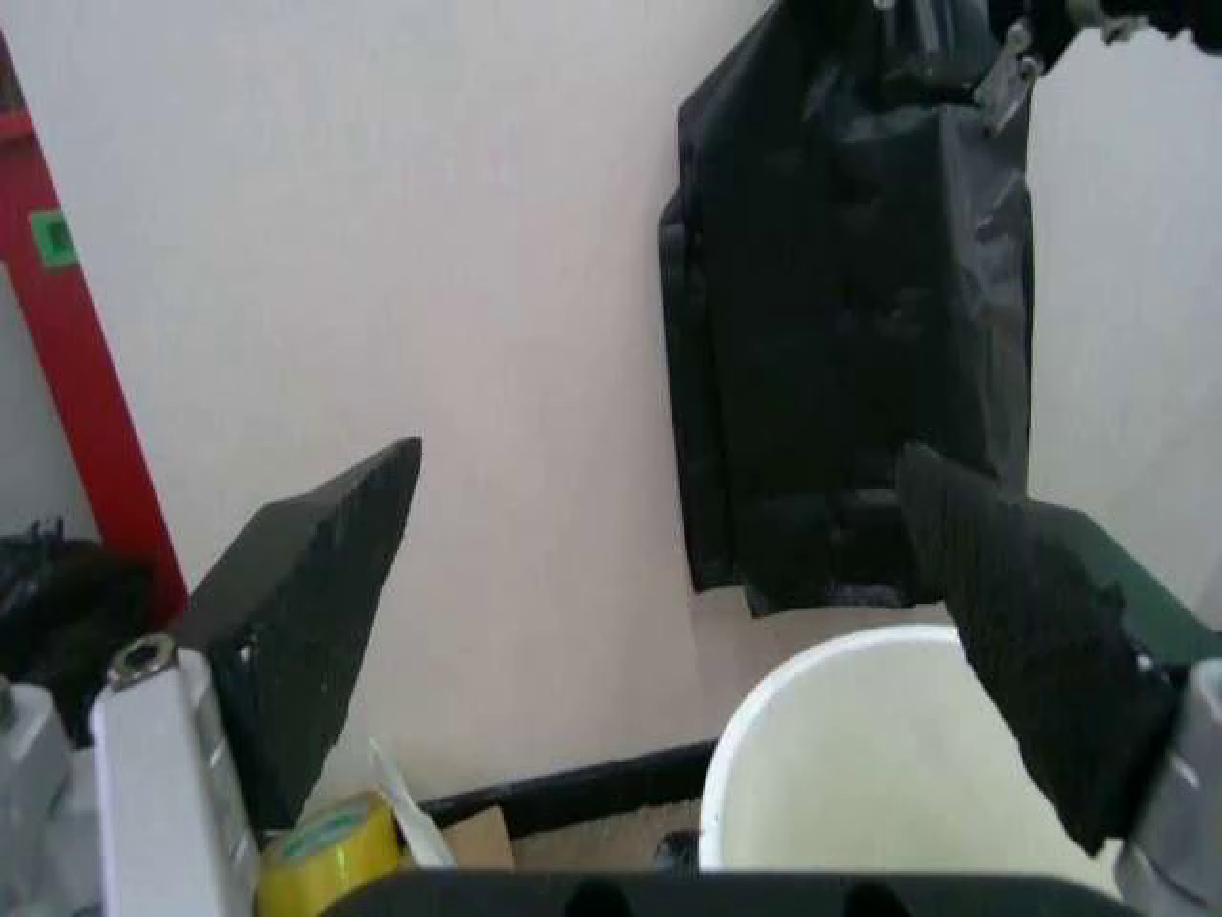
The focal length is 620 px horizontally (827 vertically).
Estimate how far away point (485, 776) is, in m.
0.63
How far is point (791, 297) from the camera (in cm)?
47.1
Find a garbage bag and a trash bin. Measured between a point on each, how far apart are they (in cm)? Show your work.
Garbage bag: pixel (846, 228), depth ≈ 45.2 cm
Trash bin: pixel (867, 759), depth ≈ 39.0 cm
Gap in the image plane ≈ 27.2 cm
Depth gap = 45.2 - 39.0 = 6.2 cm
Total distance = sqrt(gap in the image plane^2 + depth gap^2) = sqrt(27.2^2 + 6.2^2) = 27.9 cm
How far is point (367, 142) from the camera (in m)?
0.47
